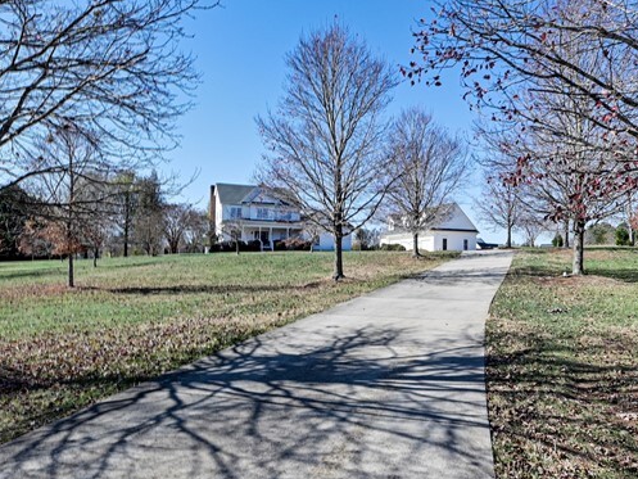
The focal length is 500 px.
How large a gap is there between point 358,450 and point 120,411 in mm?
2597

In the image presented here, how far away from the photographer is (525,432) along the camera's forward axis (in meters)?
4.53

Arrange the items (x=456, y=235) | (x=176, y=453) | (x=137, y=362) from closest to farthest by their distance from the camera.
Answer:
(x=176, y=453), (x=137, y=362), (x=456, y=235)

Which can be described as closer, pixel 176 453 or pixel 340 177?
pixel 176 453

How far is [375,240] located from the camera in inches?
2029

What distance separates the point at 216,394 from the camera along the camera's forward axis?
223 inches

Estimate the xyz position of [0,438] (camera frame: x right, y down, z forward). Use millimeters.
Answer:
(-2902, 1815, 4473)

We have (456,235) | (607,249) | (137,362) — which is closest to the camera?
(137,362)

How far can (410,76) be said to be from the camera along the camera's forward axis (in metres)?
4.70

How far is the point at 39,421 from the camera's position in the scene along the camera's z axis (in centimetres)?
491

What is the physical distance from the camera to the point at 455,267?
918 inches

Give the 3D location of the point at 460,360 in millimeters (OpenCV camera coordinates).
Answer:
(1961, 1695, 7039)

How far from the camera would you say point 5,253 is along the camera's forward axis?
43.7m

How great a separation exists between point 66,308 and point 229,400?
9.30m

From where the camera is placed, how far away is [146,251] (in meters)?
46.6

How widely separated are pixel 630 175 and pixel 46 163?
7307 mm

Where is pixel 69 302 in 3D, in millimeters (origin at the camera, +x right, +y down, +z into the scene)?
(-7135, 1815, 14189)

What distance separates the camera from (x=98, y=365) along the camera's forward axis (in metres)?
7.04

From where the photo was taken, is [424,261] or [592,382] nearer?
[592,382]

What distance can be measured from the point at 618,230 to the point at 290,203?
125ft

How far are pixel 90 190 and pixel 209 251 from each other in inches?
1499

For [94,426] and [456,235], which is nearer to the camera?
[94,426]

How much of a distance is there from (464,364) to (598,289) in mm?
10271
